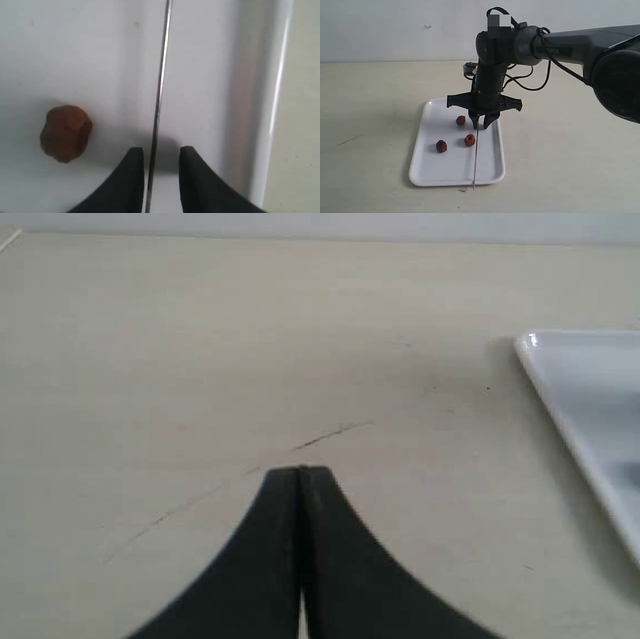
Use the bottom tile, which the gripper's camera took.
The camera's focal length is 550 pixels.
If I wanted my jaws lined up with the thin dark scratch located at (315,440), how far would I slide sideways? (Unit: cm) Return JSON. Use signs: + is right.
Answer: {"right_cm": 1.6}
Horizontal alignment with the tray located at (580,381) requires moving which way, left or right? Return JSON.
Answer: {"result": "right"}
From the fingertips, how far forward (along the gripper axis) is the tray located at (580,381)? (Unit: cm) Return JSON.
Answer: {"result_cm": 30.7}
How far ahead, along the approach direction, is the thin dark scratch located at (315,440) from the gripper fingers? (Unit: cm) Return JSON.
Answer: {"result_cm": 24.0}
